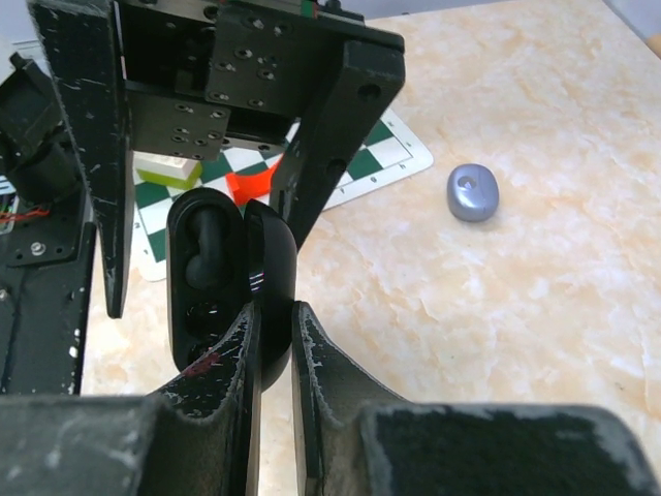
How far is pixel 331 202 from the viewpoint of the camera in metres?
0.470

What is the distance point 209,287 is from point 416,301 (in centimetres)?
28.5

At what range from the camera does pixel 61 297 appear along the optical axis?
1.328 ft

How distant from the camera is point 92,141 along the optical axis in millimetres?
142

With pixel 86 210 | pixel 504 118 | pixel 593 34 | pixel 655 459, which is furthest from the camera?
pixel 593 34

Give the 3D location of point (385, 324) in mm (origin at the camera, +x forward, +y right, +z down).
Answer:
(399, 48, 68)

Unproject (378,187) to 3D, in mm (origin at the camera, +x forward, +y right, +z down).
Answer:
(483, 50, -64)

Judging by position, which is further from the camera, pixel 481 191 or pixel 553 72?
pixel 553 72

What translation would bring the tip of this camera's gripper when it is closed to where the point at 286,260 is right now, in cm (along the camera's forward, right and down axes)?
(0.2, 0.2, -1.7)

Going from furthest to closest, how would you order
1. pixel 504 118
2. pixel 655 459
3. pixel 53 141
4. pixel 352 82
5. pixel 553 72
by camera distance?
pixel 553 72, pixel 504 118, pixel 53 141, pixel 655 459, pixel 352 82

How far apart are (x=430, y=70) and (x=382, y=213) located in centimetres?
24.4

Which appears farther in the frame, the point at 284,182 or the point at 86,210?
the point at 86,210

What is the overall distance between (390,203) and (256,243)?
1.103 feet

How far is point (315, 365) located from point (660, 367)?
40.4 centimetres

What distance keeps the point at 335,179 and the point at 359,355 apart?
0.796 ft

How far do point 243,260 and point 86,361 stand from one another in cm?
29.9

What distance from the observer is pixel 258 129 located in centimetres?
19.1

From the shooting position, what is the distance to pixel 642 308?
1.353 ft

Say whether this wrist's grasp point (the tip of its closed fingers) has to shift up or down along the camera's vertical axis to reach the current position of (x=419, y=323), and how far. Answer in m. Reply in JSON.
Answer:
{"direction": "down", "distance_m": 0.045}

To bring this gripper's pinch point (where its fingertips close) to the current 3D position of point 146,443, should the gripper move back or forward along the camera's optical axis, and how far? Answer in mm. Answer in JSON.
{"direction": "back", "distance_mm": 118}

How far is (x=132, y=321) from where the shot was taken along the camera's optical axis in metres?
0.396

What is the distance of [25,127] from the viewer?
1.199 feet

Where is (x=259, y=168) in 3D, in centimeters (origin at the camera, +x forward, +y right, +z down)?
(49.5, -8.0, -8.8)

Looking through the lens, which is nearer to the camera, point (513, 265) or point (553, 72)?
point (513, 265)

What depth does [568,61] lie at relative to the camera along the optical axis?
603mm

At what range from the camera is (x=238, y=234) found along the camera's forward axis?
0.525 feet

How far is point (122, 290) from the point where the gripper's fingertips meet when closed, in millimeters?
68
